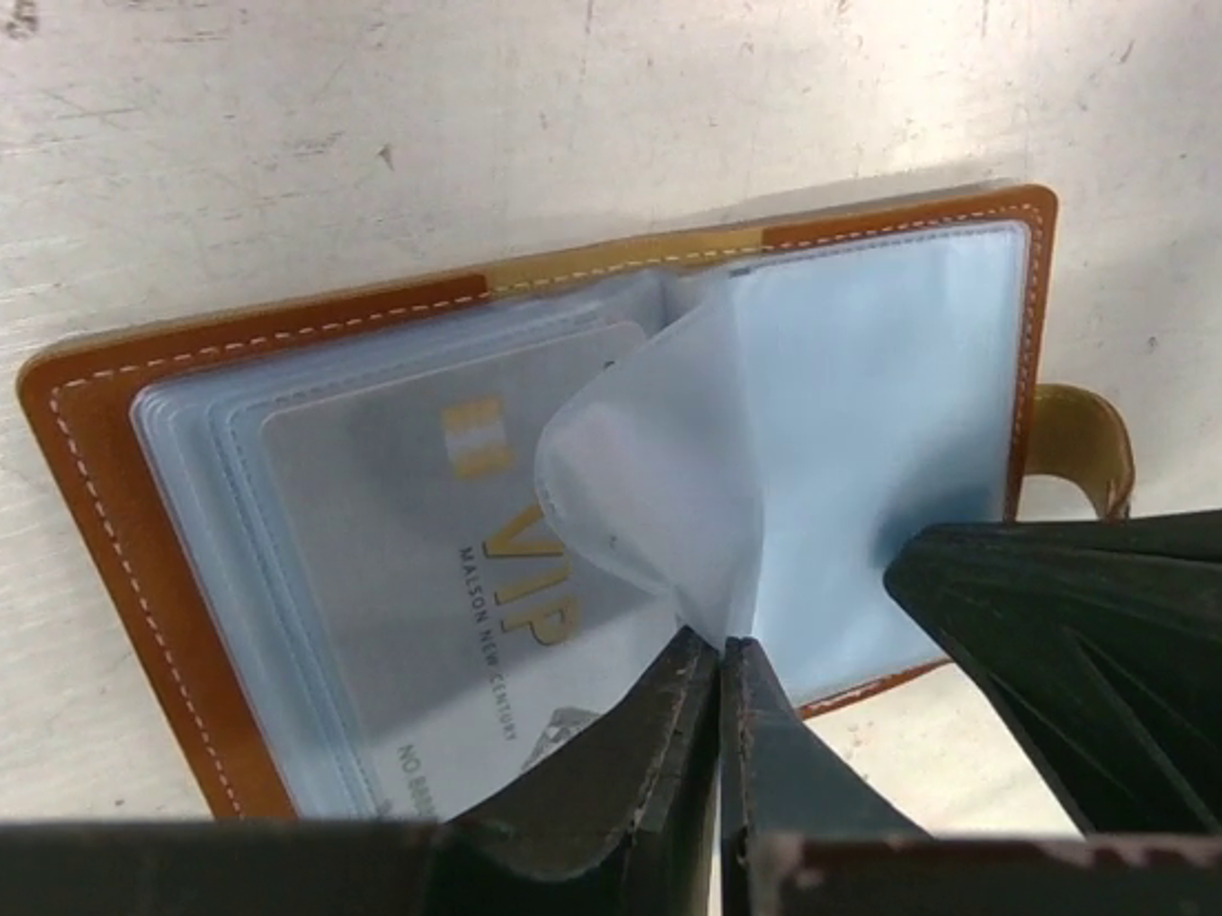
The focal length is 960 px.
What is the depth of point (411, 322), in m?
0.134
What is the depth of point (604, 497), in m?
0.141
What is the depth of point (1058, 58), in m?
0.169
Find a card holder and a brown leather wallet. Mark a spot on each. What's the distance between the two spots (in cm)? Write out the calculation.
Card holder: pixel (422, 486), depth ≈ 14.2 cm
Brown leather wallet: pixel (83, 378), depth ≈ 11.8 cm
Difference in the image plane ≈ 3.6 cm
Depth difference = 14.2 - 11.8 = 2.4 cm
Total distance = √(difference in the image plane² + depth difference²) = √(3.6² + 2.4²) = 4.3 cm
